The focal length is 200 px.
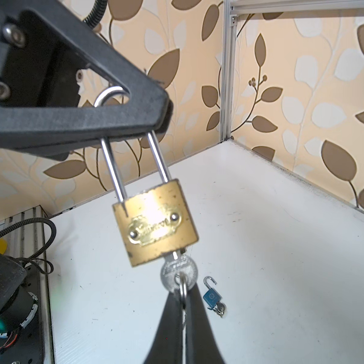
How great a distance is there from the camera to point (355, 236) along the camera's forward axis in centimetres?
46.5

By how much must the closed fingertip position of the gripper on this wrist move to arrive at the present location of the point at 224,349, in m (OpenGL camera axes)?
(0.068, -0.206, -0.240)

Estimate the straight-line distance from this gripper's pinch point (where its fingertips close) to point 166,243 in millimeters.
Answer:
30

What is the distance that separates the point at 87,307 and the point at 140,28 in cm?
64.4

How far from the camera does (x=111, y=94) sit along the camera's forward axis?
0.091 metres

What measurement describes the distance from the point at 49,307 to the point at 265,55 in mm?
818

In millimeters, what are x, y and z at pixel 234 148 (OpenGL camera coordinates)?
(208, 124, -797)

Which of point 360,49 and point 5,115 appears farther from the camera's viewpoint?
point 360,49

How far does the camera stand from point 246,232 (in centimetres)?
50.0

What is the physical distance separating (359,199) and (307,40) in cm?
41.2

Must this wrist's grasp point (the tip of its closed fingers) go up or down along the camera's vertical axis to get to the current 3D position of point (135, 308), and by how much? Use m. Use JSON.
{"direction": "down", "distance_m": 0.176}

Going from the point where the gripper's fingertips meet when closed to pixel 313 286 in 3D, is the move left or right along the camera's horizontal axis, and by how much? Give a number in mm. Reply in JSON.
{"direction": "right", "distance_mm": 253}

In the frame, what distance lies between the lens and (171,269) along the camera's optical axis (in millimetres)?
86

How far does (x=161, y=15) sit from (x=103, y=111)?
638mm

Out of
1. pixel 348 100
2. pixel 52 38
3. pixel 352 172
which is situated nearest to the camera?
pixel 52 38

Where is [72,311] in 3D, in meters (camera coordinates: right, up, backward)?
(-0.211, -0.232, -0.401)

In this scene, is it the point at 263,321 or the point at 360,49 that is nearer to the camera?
the point at 263,321

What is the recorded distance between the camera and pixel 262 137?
0.742 metres

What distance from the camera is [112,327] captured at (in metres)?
0.374

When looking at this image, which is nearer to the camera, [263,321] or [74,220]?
[263,321]

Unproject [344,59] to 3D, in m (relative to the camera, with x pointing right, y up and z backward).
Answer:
(0.373, 0.263, -0.457)

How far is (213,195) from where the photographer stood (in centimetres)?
60.8

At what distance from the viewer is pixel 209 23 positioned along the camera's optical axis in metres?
0.649

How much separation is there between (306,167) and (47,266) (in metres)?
0.751

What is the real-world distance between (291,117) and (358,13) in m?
0.258

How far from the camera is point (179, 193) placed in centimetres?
8.2

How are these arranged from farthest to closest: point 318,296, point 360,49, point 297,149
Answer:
point 297,149
point 360,49
point 318,296
